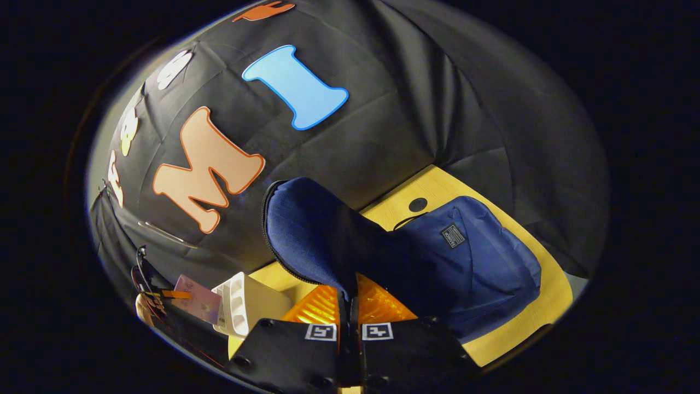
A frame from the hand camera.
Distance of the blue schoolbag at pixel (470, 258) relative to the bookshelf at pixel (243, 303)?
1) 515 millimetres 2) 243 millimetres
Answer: 1)
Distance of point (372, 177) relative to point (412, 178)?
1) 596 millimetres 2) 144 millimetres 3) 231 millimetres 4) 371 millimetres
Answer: 2)
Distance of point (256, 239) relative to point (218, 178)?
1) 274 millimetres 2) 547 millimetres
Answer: 1)
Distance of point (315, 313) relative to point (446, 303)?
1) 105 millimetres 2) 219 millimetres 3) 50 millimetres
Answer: 2)
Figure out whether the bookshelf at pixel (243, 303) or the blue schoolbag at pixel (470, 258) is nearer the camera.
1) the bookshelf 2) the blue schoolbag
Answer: 2)
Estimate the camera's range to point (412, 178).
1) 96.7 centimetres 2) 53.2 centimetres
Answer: 2)
